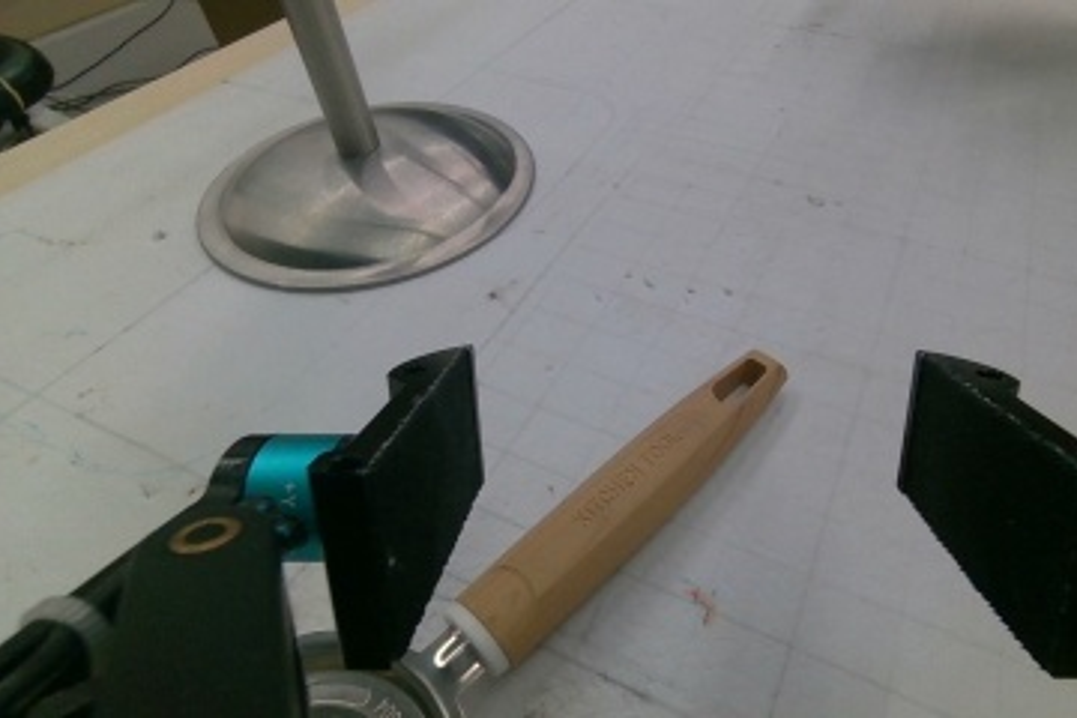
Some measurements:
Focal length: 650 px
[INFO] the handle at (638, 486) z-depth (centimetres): 17.1
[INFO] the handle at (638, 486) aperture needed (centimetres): 2.1
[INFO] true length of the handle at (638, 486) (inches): 4.9
